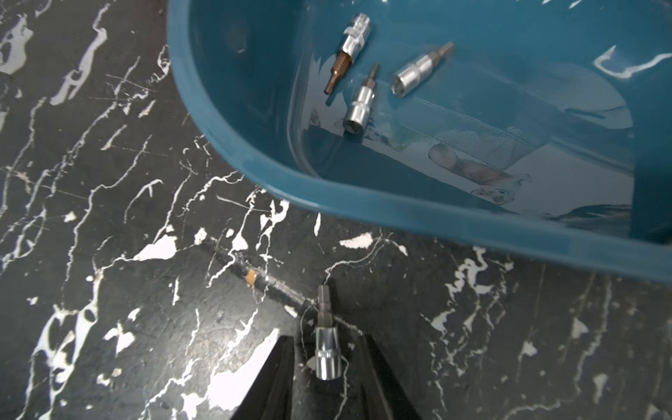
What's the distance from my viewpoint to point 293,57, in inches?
4.7 in, roughly.
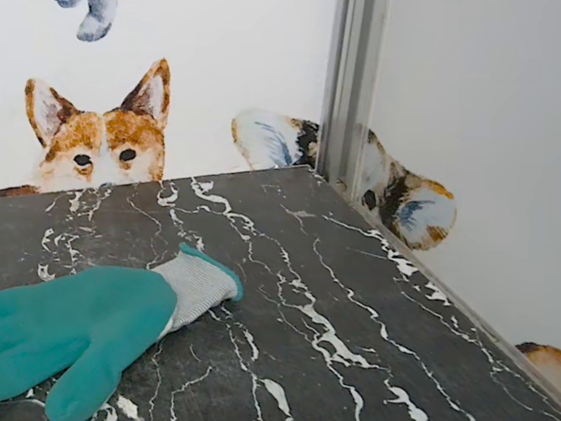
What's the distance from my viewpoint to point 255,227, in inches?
19.6 in, roughly.
